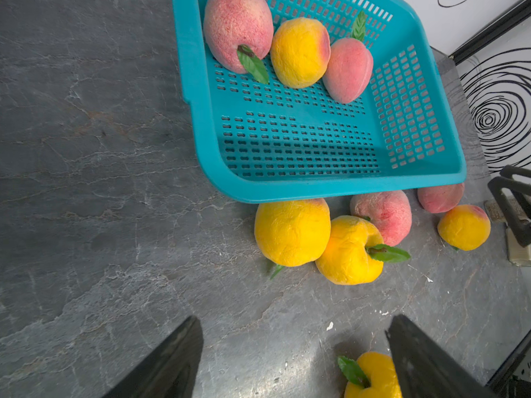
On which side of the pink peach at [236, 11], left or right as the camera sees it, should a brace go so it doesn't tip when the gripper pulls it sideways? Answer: Right
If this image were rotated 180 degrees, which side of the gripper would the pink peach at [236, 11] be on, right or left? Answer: Right
